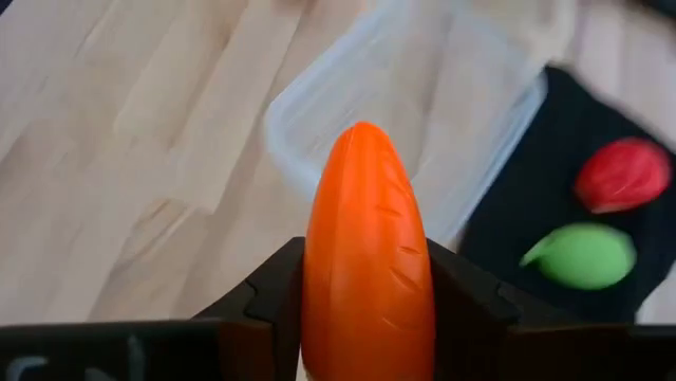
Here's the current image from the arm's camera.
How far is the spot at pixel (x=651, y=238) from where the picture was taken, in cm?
31.9 cm
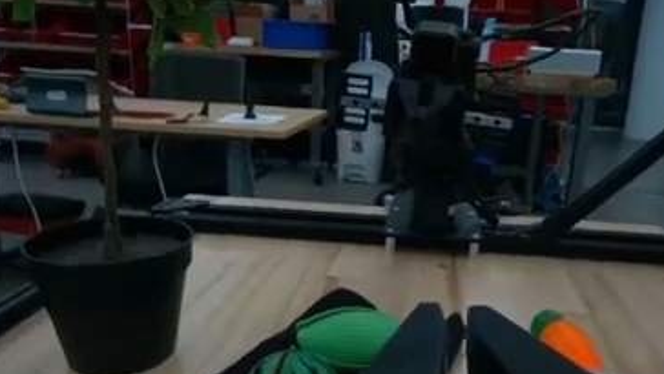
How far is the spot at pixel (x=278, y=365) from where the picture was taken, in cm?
36.3 cm
